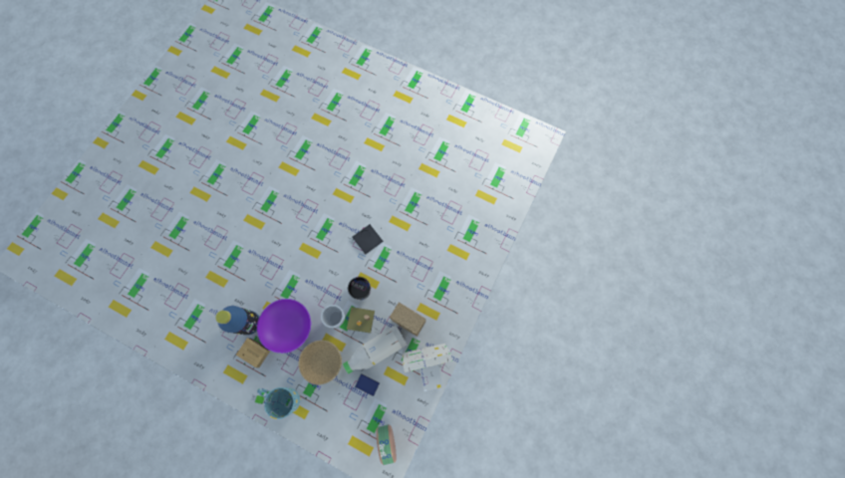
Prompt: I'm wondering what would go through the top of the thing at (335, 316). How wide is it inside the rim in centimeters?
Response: 5

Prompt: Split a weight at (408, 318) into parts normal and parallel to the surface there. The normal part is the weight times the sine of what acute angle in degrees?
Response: 90

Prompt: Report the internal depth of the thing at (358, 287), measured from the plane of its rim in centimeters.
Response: 3

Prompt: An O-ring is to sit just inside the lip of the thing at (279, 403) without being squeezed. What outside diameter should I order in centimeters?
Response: 7

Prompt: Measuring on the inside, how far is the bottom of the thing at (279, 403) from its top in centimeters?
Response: 7

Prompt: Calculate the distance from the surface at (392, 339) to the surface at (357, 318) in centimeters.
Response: 12

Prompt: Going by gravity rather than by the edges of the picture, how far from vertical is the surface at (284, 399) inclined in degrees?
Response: 89

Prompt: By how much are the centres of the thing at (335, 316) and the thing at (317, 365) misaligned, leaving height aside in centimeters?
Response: 12

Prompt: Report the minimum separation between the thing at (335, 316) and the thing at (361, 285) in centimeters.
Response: 4

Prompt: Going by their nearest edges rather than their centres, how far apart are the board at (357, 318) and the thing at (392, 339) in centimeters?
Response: 2

